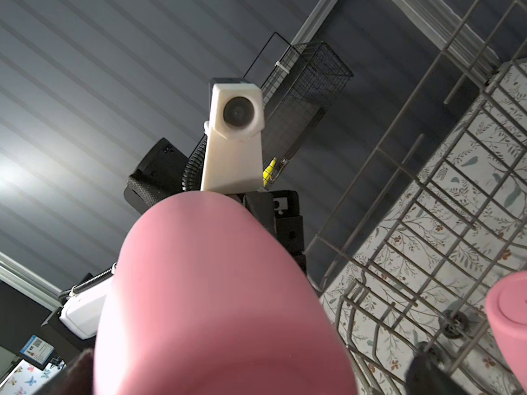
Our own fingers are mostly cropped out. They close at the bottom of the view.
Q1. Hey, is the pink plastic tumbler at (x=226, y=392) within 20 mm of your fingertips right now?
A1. no

